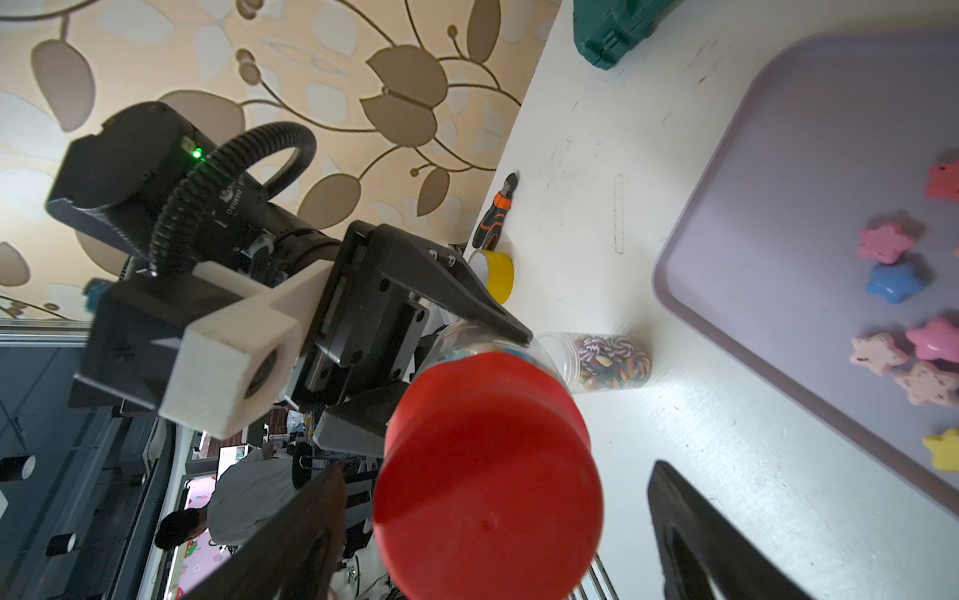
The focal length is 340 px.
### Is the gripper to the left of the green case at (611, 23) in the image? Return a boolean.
true

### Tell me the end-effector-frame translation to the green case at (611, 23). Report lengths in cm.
13.1 cm to the right, then 17.0 cm up, then 38.9 cm forward

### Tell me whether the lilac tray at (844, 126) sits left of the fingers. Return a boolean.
false

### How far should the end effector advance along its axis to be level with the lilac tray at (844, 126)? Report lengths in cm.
19.3 cm

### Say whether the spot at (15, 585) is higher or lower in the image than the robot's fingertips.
lower

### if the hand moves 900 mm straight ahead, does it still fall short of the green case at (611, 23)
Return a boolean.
false

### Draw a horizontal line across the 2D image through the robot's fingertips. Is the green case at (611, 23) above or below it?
above

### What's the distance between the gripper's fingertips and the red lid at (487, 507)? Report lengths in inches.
0.5 in

